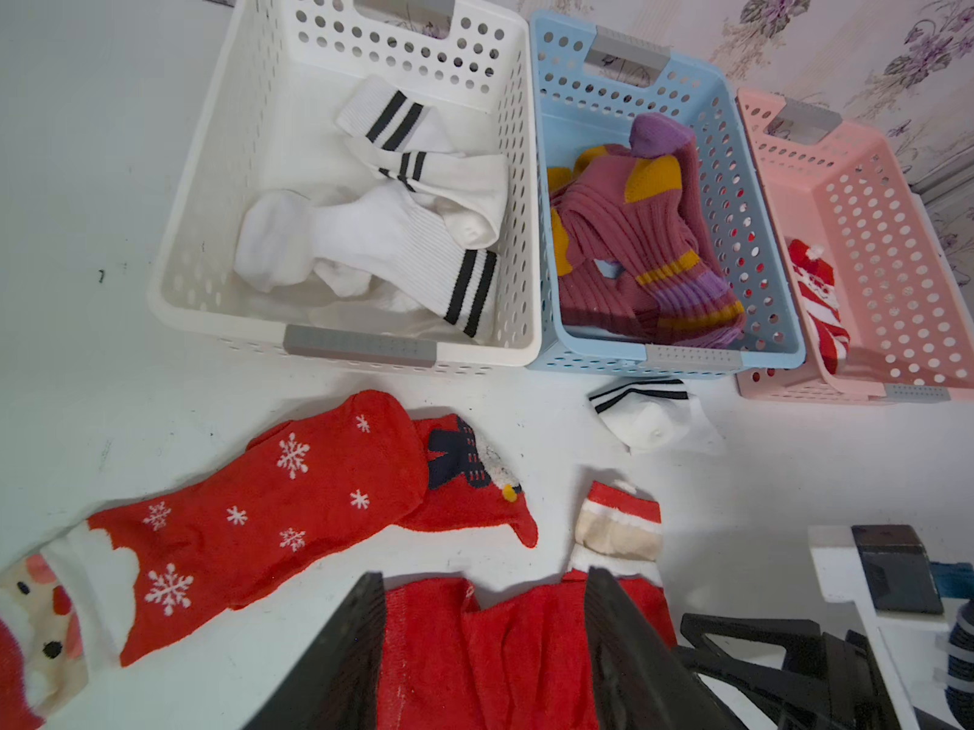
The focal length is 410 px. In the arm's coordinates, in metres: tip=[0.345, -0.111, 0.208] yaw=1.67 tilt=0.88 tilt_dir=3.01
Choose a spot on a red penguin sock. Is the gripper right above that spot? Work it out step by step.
Red penguin sock: pixel (466, 482)
Going straight down, the gripper lands at: (410, 553)
Gap right in the picture ~ 0.030 m
Gap up in the picture ~ 0.040 m
Picture right, in the arm's axes = (cos(yaw), sin(yaw)) = (cos(1.67), sin(1.67)) = (-0.099, 0.995)
Picture up, in the arm's axes = (-sin(yaw), cos(yaw)) = (-0.995, -0.099)
Move = gap right * picture right + gap up * picture up = 0.030 * (-0.099, 0.995) + 0.040 * (-0.995, -0.099) = (-0.043, 0.026) m
Goal = tip + move = (0.345, -0.111) + (-0.043, 0.026) = (0.302, -0.085) m
Distance to move = sqrt((-0.043)**2 + 0.026**2) = 0.050 m
Lined up (within 0.02 m)? 0.050 >= 0.02, so no
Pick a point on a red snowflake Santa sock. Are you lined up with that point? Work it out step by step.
Red snowflake Santa sock: pixel (241, 524)
Going straight down, the gripper lands at: (410, 553)
Gap right in the picture ~ -0.101 m
Gap up in the picture ~ 0.016 m
Picture right, in the arm's axes = (cos(yaw), sin(yaw)) = (cos(1.67), sin(1.67)) = (-0.099, 0.995)
Picture up, in the arm's axes = (-sin(yaw), cos(yaw)) = (-0.995, -0.099)
Move = gap right * picture right + gap up * picture up = -0.101 * (-0.099, 0.995) + 0.016 * (-0.995, -0.099) = (-0.006, -0.102) m
Goal = tip + move = (0.345, -0.111) + (-0.006, -0.102) = (0.339, -0.213) m
Distance to move = sqrt((-0.006)**2 + (-0.102)**2) = 0.102 m
Lined up (within 0.02 m)? 0.102 >= 0.02, so no
